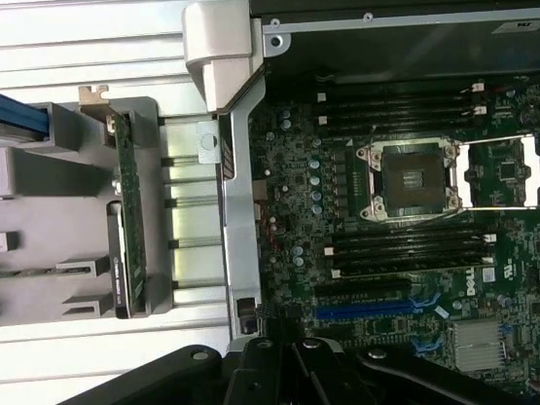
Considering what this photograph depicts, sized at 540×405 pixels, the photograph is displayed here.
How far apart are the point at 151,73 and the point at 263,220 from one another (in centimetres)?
17.9

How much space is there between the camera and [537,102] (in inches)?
14.12

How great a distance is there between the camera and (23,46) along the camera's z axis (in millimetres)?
363

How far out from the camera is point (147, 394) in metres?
0.086

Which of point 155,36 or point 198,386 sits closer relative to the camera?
point 198,386

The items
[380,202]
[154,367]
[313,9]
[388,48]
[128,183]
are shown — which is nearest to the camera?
[154,367]

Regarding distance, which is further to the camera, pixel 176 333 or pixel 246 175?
pixel 176 333

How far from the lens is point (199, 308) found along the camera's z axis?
37.1 centimetres

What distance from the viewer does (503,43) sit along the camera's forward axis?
0.900ft

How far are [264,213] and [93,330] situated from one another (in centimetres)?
20.3

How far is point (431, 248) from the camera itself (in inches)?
14.00

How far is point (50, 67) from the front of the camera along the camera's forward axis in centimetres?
36.4

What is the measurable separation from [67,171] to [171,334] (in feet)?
0.593

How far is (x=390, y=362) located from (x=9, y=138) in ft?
1.053

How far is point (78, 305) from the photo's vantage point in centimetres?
33.9

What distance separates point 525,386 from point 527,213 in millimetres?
165

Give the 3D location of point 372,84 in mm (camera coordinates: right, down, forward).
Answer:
(94, -108, 351)

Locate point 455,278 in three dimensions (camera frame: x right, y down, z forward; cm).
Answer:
(17.4, 7.2, 36.0)

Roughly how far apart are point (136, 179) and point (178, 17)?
0.164 metres

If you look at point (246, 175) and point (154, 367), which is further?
point (246, 175)

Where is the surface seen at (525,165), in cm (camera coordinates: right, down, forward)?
(21.0, -3.0, 31.4)

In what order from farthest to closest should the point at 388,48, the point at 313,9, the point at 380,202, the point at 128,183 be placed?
the point at 380,202 > the point at 128,183 > the point at 388,48 > the point at 313,9

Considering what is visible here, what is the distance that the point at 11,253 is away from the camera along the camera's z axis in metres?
0.356
